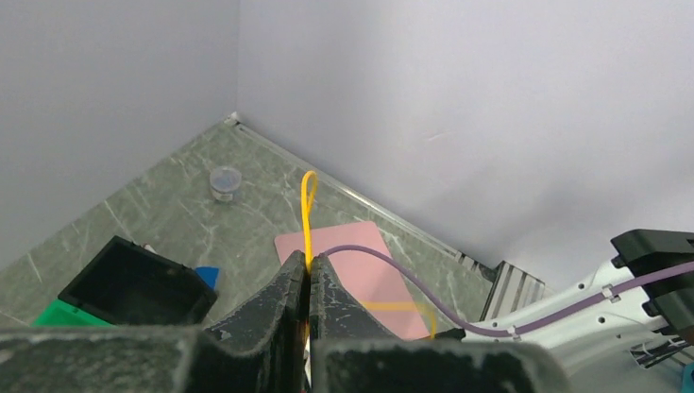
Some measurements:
Question: Where along the depth axis is the surface at (520,241), counting from the camera, in cm? Tell me briefly.
Answer: The surface at (520,241) sits about 82.4 cm away.

Question: Where along the depth axis is the surface at (668,266), counting from the camera, in cm? Tell me briefly.
Answer: The surface at (668,266) sits about 37.3 cm away.

Question: Where along the depth axis is the surface at (274,161), counting from the camera, in cm? Tell me briefly.
Answer: The surface at (274,161) sits about 91.2 cm away.

Question: Where along the depth axis is the surface at (484,49), counting from the camera, in cm? Tell me briefly.
Answer: The surface at (484,49) sits about 64.4 cm away.

Question: Where along the depth axis is the surface at (332,40), counting from the camera, in cm? Tell me briefly.
Answer: The surface at (332,40) sits about 75.9 cm away.

Question: Where along the depth axis is the surface at (601,159), counting from the camera, in cm? Tell me briefly.
Answer: The surface at (601,159) sits about 65.8 cm away.

Question: how far away is the surface at (484,49) from the surface at (332,40)
[cm] Tell me briefly.
Answer: I get 27.2 cm.

Question: Say the depth of the surface at (110,248). [cm] Tell me briefly.
Answer: About 59.9 cm.

